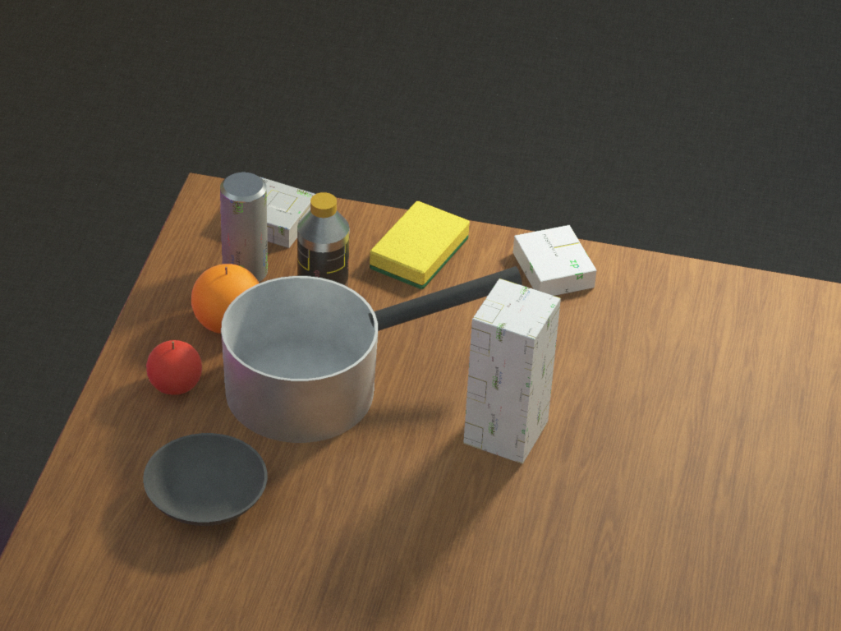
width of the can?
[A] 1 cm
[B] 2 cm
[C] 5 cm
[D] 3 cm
[C]
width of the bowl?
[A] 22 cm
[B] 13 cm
[B]
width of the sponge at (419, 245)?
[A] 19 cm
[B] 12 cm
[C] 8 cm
[C]
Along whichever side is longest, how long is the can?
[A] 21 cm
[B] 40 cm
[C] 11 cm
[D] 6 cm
[C]
